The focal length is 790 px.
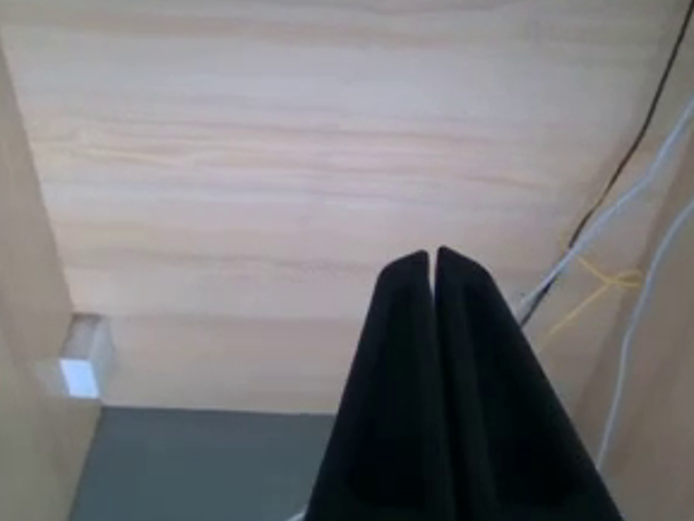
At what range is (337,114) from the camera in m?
0.86

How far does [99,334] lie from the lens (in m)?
1.04

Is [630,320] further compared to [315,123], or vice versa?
[630,320]

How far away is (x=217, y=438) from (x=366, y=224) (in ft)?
1.34

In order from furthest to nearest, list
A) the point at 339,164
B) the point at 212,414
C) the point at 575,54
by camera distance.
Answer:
1. the point at 212,414
2. the point at 339,164
3. the point at 575,54

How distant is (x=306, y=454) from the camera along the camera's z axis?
114.4 centimetres

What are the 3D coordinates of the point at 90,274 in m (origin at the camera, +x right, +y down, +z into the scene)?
(-0.327, 0.022, 1.007)

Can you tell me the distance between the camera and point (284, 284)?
102.2cm

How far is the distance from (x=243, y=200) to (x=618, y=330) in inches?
19.95

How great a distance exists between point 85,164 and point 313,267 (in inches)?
11.49

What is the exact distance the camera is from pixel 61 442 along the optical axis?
1015mm

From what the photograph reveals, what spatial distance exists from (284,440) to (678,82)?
0.70m

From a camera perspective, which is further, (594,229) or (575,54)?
(594,229)

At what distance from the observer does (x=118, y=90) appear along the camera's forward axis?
837 mm

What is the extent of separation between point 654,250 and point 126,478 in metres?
0.76

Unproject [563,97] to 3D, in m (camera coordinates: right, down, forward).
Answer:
(0.220, -0.166, 0.833)

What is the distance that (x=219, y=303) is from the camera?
104.2 cm

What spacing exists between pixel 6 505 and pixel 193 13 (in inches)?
21.82

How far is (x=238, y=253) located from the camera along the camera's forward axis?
3.239 feet

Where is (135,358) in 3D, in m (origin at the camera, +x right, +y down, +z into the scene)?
(-0.300, 0.142, 1.113)

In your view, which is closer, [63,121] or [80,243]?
[63,121]

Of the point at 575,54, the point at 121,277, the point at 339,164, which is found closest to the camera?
the point at 575,54

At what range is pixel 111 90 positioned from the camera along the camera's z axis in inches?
32.95
